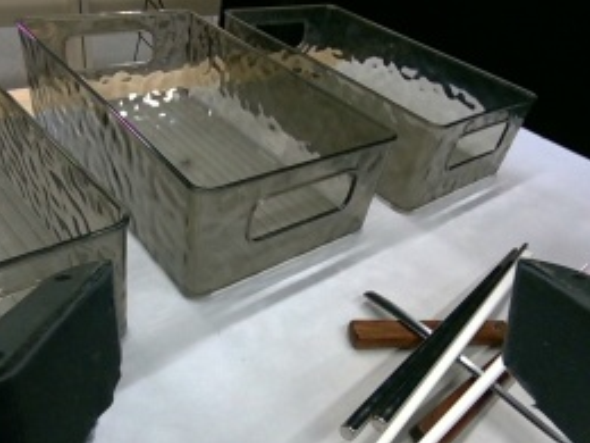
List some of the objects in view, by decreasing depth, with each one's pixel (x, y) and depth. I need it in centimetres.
1. clear gray plastic bin: [228, 164]; 40.0 cm
2. clear gray plastic bin: [454, 123]; 34.8 cm
3. brown wooden chopstick: [364, 335]; 27.0 cm
4. black chopstick: [386, 400]; 22.4 cm

